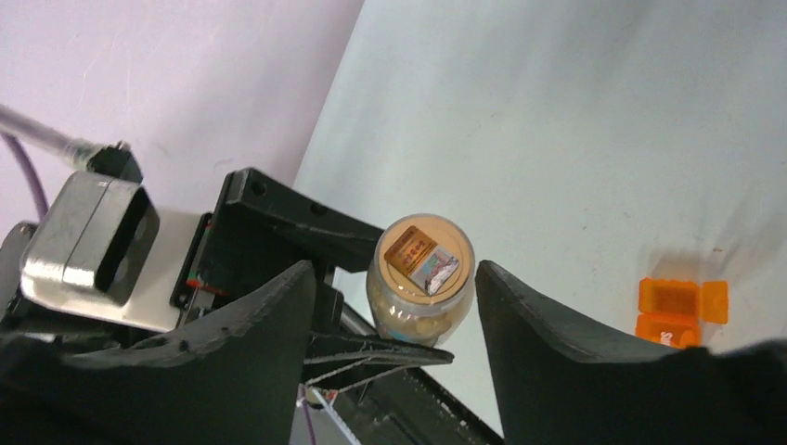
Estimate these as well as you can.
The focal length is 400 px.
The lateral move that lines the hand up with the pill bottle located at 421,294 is 10 millimetres right.
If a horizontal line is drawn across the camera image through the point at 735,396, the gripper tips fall above it.
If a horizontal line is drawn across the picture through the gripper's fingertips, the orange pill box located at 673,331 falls below it.
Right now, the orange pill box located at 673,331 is 261 millimetres from the gripper tips.
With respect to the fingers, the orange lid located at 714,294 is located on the right.
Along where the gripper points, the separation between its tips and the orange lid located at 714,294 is 49 millimetres.
